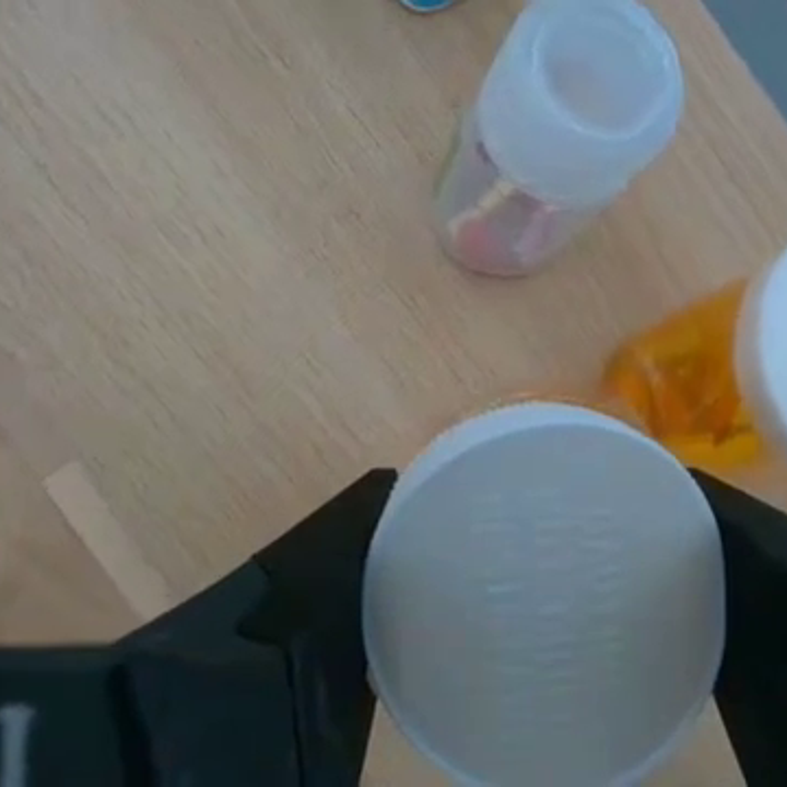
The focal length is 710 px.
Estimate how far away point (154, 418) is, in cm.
14.9
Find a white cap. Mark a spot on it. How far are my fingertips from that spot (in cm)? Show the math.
Where the fingertips would meet: at (534, 509), depth ≈ 10.9 cm
White cap: at (543, 571), depth ≈ 8.4 cm
Forward = object depth - fingertip depth = 8.4 - 10.9 = -2.5 cm
Right of the fingertips ≈ -0.1 cm
Down from the fingertips ≈ 0.3 cm
Distance = sqrt(forward^2 + right^2 + down^2) = sqrt((-2.5)^2 + (-0.1)^2 + 0.3^2) = 2.5 cm
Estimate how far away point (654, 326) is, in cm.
17.1
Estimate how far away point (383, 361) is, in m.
0.162
